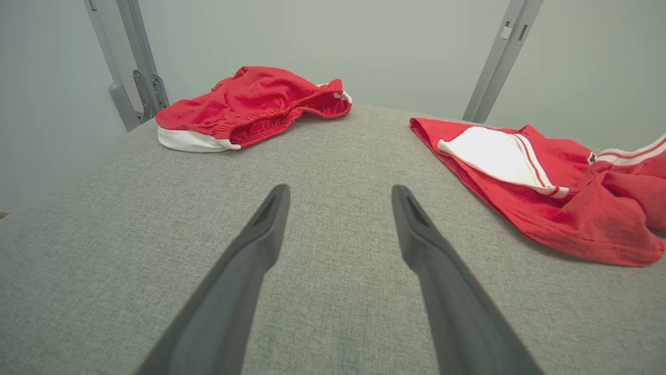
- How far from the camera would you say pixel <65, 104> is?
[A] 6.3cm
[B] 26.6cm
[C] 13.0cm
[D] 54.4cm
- D
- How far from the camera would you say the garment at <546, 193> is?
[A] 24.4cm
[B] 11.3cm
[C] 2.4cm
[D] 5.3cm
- A
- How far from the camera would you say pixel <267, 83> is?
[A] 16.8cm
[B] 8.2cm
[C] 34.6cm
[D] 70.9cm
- C
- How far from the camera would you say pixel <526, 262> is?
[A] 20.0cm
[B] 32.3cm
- A
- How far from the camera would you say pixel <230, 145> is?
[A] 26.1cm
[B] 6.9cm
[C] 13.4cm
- A
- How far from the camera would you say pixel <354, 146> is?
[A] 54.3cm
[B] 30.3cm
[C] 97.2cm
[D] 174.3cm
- B
